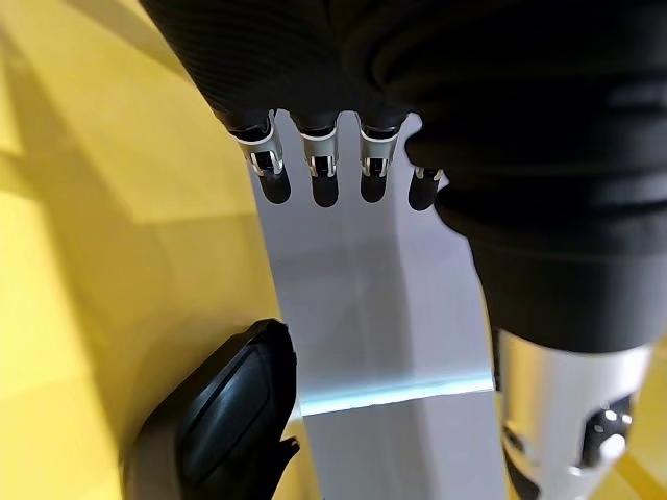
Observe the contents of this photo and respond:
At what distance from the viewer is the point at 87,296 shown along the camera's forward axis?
0.163 meters

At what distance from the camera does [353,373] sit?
705 millimetres

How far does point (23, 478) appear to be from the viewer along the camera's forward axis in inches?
4.75

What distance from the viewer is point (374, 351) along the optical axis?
69.3 cm

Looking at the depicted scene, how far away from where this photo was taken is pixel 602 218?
49 mm

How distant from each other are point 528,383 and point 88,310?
0.190 meters

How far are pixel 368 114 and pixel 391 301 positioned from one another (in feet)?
1.902

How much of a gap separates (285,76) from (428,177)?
0.130 m

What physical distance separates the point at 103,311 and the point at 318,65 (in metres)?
0.167

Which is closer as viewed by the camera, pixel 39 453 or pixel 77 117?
pixel 39 453

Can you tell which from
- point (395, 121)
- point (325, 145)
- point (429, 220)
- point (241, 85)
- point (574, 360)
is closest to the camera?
point (574, 360)

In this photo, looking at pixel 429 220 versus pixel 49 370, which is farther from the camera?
pixel 429 220

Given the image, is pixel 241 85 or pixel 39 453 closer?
pixel 241 85

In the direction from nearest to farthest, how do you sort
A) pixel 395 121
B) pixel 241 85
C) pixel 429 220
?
pixel 241 85 < pixel 395 121 < pixel 429 220

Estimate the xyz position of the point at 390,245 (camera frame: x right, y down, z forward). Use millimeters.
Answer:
(98, -46, 644)

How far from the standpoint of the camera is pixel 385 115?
112 millimetres

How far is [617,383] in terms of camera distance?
61 millimetres

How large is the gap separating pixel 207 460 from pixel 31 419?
93 mm

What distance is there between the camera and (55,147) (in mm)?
160

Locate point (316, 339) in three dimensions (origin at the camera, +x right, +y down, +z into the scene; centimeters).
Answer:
(-5.2, 14.9, 69.1)

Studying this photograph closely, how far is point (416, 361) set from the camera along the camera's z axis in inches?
27.36

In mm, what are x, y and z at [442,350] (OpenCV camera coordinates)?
(214, 172, 687)

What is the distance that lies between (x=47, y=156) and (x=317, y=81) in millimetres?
152
